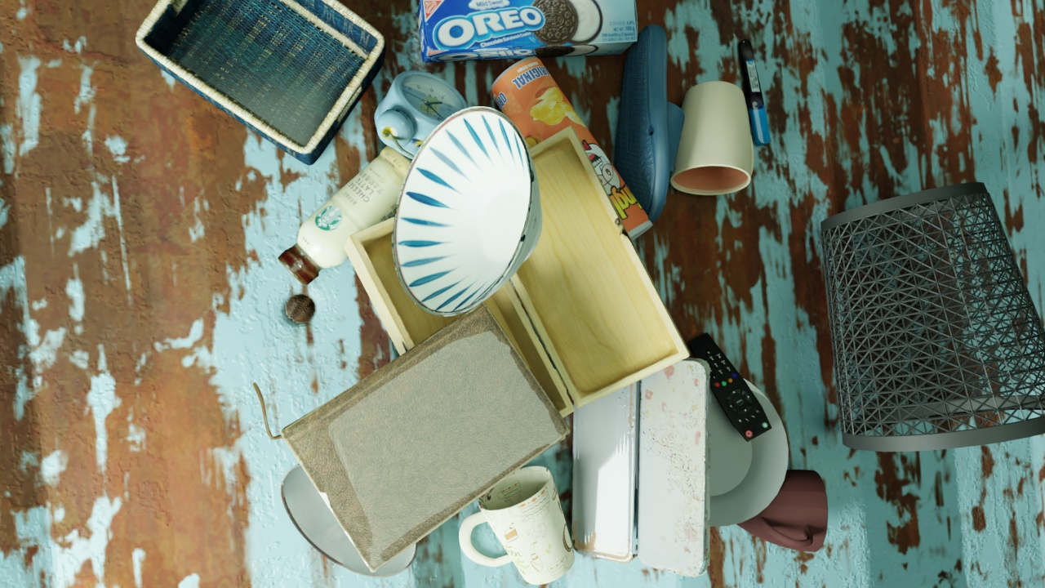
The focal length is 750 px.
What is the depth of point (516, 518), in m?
0.740
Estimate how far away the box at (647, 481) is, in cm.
77.5
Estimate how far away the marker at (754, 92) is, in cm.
85.9
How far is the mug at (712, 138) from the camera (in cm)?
82.1
